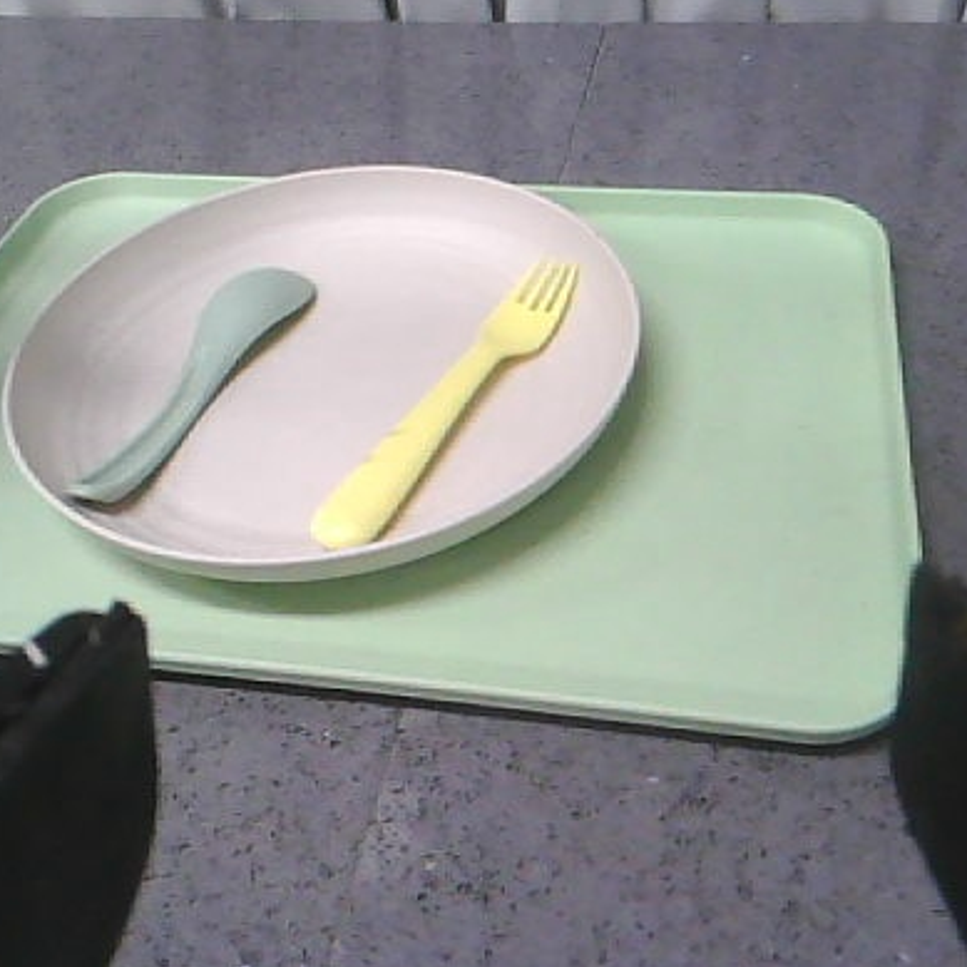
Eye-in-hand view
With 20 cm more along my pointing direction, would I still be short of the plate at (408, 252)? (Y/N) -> Y
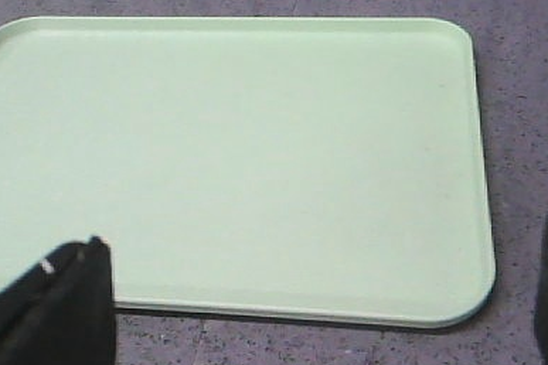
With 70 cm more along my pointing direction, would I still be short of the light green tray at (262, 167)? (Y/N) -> N
